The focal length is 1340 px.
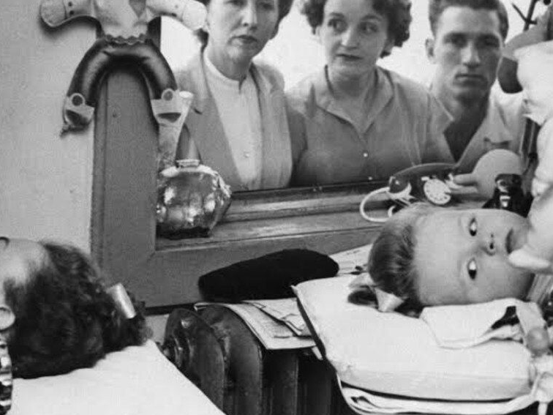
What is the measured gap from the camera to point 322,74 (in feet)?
9.58

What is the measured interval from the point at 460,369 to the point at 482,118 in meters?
1.24

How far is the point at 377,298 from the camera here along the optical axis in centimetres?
229

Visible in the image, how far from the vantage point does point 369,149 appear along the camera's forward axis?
300 centimetres

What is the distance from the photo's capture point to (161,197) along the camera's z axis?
2.70 meters

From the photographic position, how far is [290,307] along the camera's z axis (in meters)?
2.57

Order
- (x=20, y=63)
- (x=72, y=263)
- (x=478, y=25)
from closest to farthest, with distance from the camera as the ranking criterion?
(x=72, y=263)
(x=20, y=63)
(x=478, y=25)

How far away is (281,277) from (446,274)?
56 cm

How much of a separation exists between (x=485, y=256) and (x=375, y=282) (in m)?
0.20

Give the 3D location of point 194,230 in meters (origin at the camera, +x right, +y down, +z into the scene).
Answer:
(-0.17, 0.05, 2.73)

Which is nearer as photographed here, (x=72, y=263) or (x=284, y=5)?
(x=72, y=263)

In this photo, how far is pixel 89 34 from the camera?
2.59 m

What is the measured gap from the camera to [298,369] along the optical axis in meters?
2.40

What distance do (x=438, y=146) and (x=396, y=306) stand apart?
91 centimetres

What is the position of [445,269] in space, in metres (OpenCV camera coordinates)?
(0.28, 0.10, 2.23)

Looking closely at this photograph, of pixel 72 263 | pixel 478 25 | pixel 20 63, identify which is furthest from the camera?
pixel 478 25

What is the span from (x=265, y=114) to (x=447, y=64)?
49 centimetres

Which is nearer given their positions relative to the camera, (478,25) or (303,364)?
(303,364)

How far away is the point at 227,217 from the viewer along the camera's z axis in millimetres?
2812

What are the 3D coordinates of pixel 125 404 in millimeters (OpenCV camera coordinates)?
(-207, 270, 1864)

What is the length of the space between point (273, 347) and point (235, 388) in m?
0.14

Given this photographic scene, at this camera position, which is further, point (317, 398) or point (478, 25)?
point (478, 25)

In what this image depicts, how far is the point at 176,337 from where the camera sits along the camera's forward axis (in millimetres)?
2539
